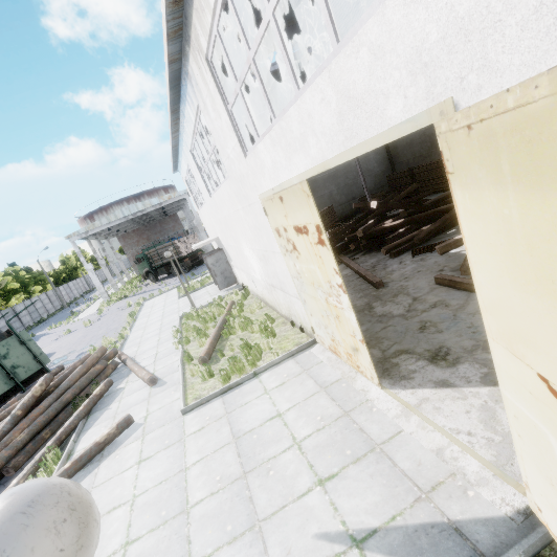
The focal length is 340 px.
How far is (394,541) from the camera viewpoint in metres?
3.61

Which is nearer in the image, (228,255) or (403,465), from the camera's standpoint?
(403,465)

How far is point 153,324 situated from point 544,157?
1954cm

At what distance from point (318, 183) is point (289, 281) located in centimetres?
1927

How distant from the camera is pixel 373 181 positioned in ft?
90.7

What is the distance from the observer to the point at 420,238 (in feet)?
41.7

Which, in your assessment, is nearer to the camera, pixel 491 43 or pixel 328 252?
pixel 491 43

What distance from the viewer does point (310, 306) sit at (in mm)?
7817

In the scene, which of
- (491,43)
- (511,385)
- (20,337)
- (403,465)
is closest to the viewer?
(491,43)

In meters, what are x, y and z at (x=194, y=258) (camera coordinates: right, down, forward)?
(-9.13, -2.15, 36.55)

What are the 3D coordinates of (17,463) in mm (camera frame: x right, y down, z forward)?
(-6760, 4798, 8604)

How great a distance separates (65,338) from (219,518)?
26841 millimetres

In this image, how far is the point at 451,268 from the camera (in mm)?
9763

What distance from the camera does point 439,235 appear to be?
43.7 ft

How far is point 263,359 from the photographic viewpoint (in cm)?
919

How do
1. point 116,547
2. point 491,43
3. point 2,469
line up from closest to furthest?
point 491,43 → point 116,547 → point 2,469

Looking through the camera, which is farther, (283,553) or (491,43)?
(283,553)

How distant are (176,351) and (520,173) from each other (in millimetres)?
12684

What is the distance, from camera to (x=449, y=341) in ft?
21.3

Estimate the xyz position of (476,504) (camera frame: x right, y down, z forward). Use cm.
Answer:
(222, 253, 365)

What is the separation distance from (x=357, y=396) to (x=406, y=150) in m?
24.5

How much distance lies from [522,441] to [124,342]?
1779 cm

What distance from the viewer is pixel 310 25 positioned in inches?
343
